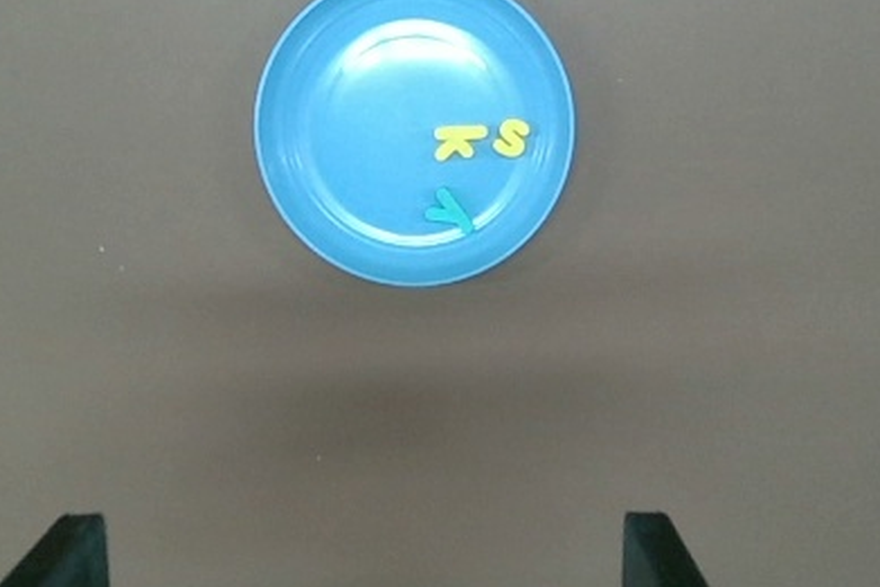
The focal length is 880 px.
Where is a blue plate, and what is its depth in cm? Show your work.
Location: (412, 97)
Endpoints: (302, 14), (528, 240)
Span in the image = sqrt((528 - 302)^2 + (240 - 14)^2) = 320 px
Actual span: about 19.8 cm
Depth = focal length * actual span / span in the image = 880 * 19.8 / 320 = 54.5 cm
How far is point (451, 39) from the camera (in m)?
0.550
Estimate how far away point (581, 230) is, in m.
0.570
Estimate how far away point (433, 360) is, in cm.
58.2
